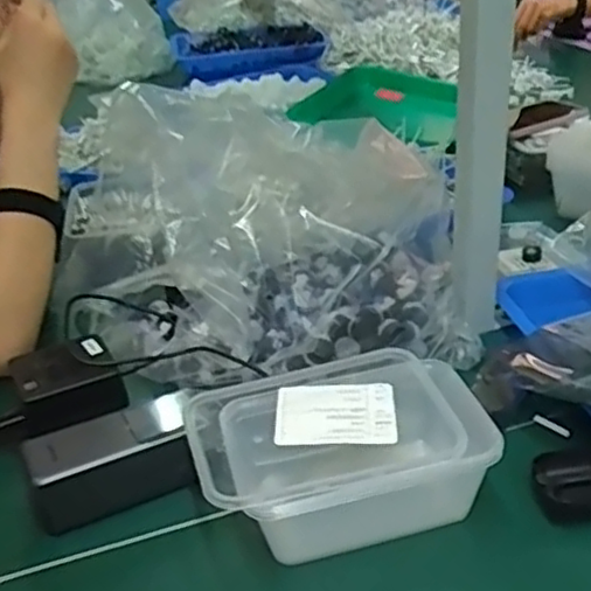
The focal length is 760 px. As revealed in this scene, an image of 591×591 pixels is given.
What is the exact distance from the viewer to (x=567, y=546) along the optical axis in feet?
1.517

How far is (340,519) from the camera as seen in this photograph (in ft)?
1.503

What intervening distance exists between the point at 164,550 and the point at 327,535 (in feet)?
0.377

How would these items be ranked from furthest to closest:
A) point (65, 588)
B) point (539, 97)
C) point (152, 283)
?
point (539, 97)
point (152, 283)
point (65, 588)

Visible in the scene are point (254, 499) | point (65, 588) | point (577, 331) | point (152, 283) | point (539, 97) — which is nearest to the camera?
point (254, 499)

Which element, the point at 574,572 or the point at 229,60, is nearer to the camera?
the point at 574,572

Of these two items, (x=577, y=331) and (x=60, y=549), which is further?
(x=577, y=331)

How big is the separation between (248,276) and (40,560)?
1.042 ft

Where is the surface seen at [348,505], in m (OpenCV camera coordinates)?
(0.032, 0.128, 0.450)

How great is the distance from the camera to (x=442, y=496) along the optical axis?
18.60 inches

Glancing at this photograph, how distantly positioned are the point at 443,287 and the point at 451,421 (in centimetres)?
22.5

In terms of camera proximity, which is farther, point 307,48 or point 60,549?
point 307,48

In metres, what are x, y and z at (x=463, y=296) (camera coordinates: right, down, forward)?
(0.152, 0.001, 0.682)

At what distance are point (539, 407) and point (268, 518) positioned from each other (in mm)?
262

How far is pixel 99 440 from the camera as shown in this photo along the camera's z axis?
0.533 m

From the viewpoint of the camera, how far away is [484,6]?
57.5 cm

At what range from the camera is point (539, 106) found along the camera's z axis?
1.365m

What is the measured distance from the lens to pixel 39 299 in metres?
0.716

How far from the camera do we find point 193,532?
513 mm

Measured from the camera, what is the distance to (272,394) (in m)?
0.526

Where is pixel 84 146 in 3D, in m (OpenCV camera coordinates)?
(-0.295, -0.206, 1.122)

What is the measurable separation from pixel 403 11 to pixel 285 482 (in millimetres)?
1597

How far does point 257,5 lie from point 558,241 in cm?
133.9
